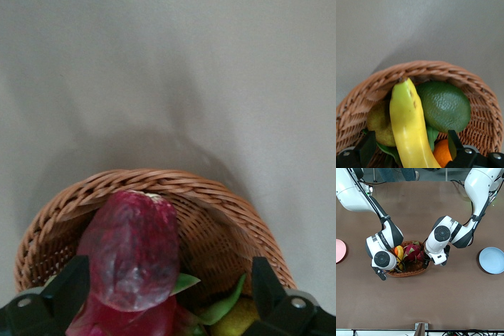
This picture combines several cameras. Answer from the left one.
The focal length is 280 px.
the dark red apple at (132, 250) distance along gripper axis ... 2.3 cm
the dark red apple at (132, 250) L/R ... left
